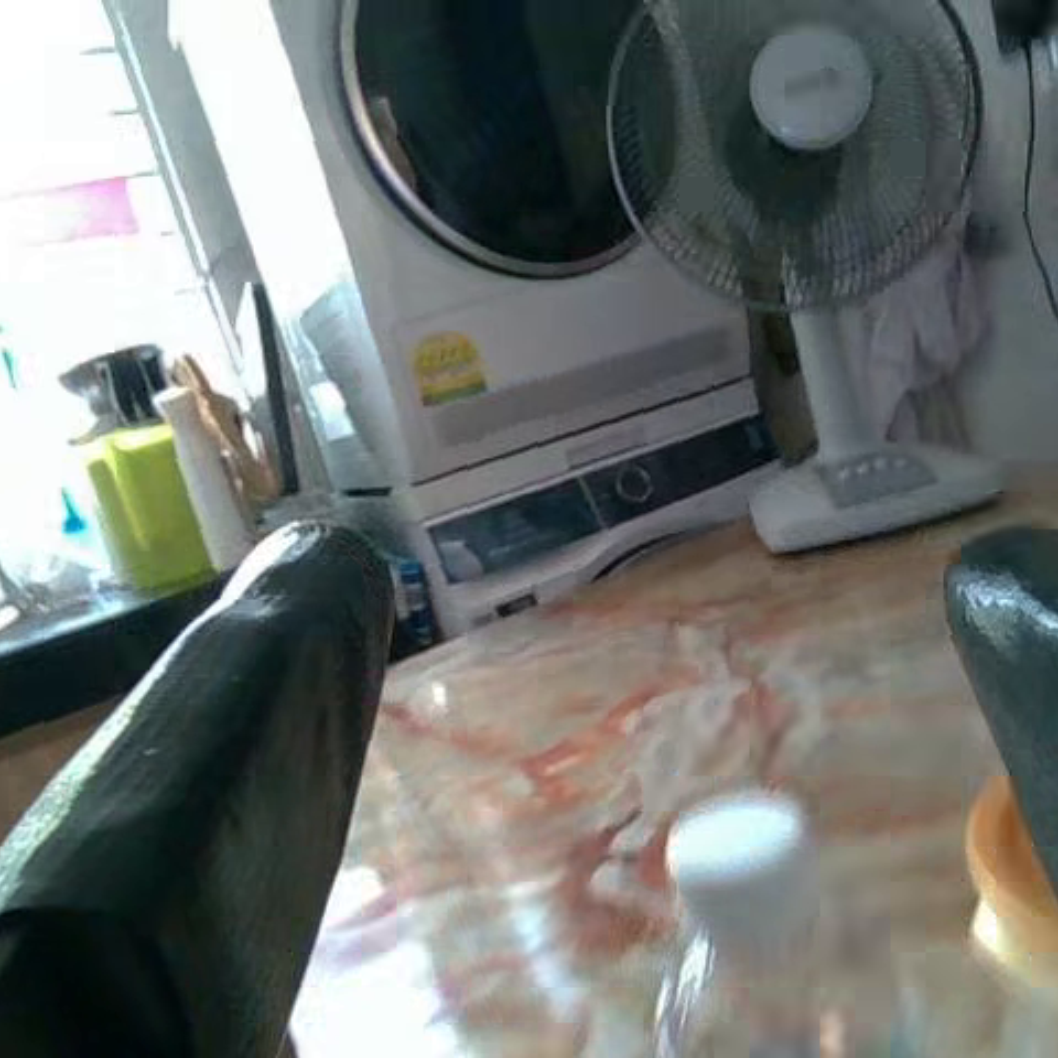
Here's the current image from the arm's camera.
1. Could you tell me whether the white cap located at <743, 865> would fit into a gap 1 centimetre wide?
no
